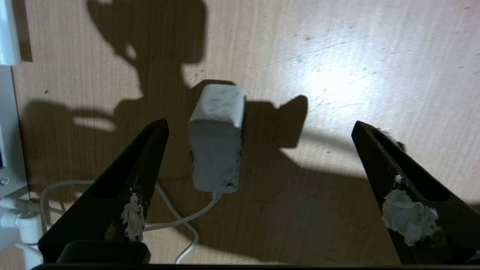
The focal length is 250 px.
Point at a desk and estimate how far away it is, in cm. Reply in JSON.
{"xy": [375, 56], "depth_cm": 17.4}
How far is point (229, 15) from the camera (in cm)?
17.3
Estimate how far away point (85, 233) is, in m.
0.062
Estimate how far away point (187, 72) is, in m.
0.187
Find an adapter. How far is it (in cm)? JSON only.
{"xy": [217, 138], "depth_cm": 13.5}
